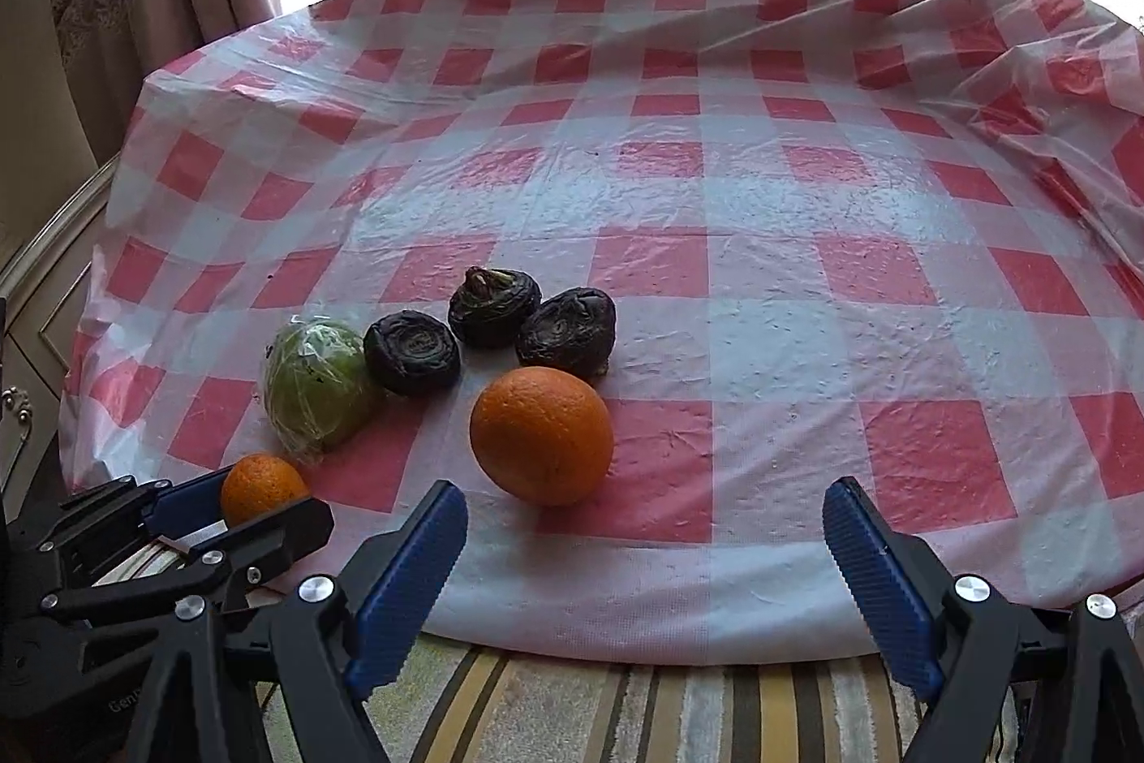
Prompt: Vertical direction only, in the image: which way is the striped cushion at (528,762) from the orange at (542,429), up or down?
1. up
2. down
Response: 2. down

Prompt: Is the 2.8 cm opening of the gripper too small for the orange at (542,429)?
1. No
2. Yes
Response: 2. Yes

